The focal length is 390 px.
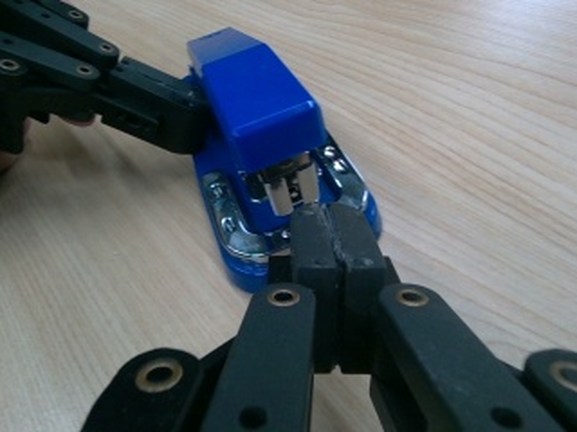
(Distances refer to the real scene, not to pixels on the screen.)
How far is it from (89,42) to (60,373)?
118 millimetres

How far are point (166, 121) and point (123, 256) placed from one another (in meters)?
0.055

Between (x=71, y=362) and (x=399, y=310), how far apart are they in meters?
0.115

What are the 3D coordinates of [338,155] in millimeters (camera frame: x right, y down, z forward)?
(18, -22, 144)

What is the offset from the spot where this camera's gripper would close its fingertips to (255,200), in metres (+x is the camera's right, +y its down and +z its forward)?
(-0.022, -0.012, 0.023)

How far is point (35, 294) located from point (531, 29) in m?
0.262

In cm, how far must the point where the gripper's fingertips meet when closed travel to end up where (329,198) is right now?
2.6

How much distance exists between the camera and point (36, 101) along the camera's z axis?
13.2cm

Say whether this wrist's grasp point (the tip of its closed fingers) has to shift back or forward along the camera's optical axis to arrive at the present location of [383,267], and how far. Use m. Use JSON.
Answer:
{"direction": "back", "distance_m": 0.038}

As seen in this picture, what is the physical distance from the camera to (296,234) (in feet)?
0.291

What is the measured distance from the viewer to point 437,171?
0.153 m

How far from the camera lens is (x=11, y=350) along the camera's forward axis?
0.137m

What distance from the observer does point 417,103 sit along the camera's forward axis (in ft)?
0.592

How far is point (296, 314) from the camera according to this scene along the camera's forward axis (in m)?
0.066

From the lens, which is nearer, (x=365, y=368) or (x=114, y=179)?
(x=365, y=368)

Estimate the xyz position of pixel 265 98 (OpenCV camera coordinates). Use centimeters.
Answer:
(-0.6, -3.0, 10.0)

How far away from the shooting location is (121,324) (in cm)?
13.5

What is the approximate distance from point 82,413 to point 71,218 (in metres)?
0.085

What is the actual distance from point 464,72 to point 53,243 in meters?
0.202

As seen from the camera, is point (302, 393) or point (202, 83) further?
point (202, 83)

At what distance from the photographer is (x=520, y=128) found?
160 millimetres

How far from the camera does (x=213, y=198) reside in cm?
14.2

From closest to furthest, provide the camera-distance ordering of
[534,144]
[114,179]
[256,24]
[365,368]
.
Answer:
[365,368]
[534,144]
[114,179]
[256,24]

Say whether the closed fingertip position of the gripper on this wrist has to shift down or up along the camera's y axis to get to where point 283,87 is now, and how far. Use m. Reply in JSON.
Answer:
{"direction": "up", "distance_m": 0.040}

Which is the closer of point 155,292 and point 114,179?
point 155,292

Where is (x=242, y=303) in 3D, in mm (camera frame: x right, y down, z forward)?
(-15, 29, 132)

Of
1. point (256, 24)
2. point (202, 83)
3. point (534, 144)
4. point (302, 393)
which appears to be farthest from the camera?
point (256, 24)
